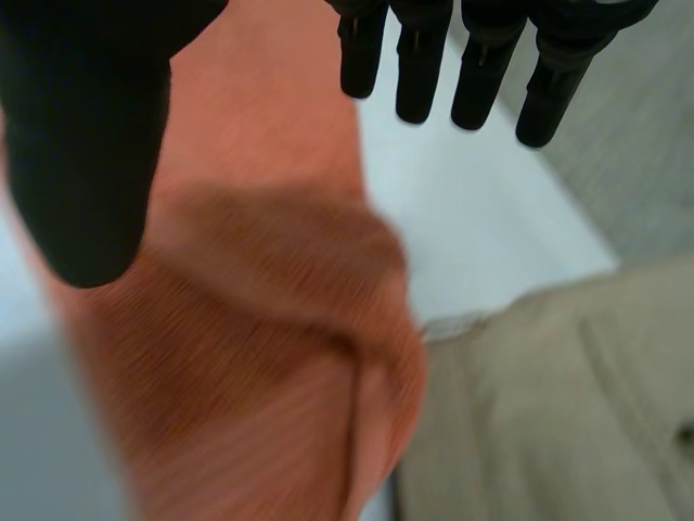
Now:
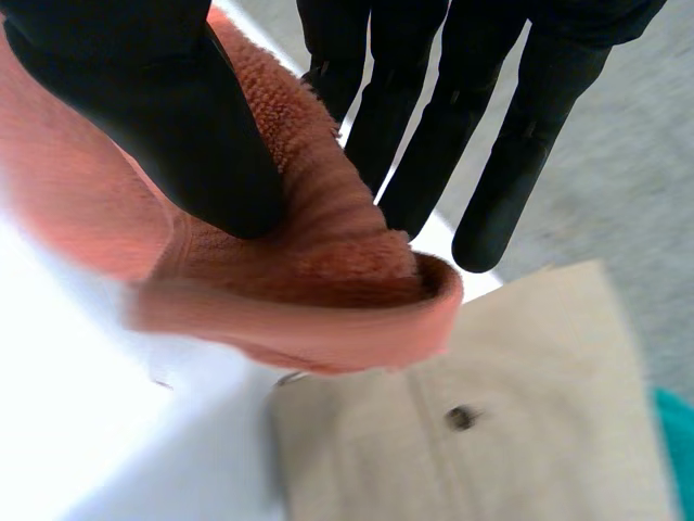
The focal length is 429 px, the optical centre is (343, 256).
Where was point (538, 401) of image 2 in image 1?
out of view
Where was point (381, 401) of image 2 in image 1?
[545, 397]
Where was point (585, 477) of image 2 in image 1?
out of view
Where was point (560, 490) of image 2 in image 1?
out of view
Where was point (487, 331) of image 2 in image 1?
out of view
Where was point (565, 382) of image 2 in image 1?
out of view
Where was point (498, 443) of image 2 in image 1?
out of view
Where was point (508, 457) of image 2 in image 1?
out of view
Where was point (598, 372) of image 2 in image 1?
out of view
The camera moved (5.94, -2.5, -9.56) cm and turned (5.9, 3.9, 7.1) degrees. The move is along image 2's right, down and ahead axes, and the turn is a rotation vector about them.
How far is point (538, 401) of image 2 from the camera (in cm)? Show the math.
Same point in image 1: out of view, so can't triangulate
Estimated depth ≈ 25.5 cm
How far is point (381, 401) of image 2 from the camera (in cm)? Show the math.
Same point in image 1: (545, 397)
Lens distortion: small
With the camera's turn undone = (545, 397) rotated by (-5.9, -3.9, -7.1) degrees = (536, 418)
Parallax in x = 536 - 381 = 155 px
Pixels from centre = 536 - 343 = 193 px
Depth = (focal length · move right - pixels from centre · move ahead) / parallax = (429 · 5.94 - 193 · (-9.56)) / 155 = (2548.26 - (-1845.08)) / 155 = 4393.34 / 155 = 28.3 cm
